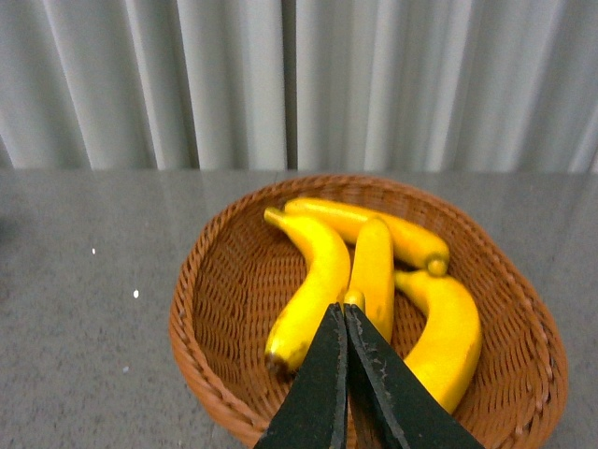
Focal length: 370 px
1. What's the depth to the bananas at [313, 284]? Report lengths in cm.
The distance between the lens and the bananas at [313, 284] is 29.8 centimetres.
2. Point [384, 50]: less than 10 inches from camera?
nope
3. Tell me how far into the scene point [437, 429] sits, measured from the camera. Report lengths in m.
From the lens, point [437, 429] is about 0.058 metres away.
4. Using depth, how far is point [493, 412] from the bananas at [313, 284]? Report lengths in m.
The straight-line distance between point [493, 412] and the bananas at [313, 284] is 0.146 metres.
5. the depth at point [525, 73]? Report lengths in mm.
Seen from the camera, point [525, 73] lies at a depth of 580 millimetres.
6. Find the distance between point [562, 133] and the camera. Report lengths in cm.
The z-distance from the camera to point [562, 133] is 63.7 centimetres.
